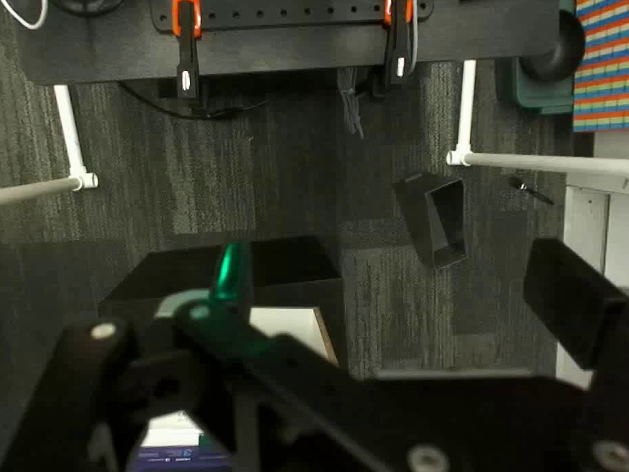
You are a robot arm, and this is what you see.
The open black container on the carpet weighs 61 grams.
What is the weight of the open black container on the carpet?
61 grams
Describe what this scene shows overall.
The camera looks down at a dark, streaky carpeted floor, with a dark table edge along the top holding two orange-and-black clamps. White pipes stand on both sides, and an open black container lies on the carpet. Blurry dark robot or gripper parts fill the bottom, in front of a dark box with something white in it.
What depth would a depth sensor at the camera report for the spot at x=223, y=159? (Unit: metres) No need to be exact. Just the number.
1.53
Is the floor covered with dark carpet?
Yes, it is.
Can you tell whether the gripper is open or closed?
It's hard to tell, because the dark parts at the bottom are blurry and the fingers can't be made out clearly.
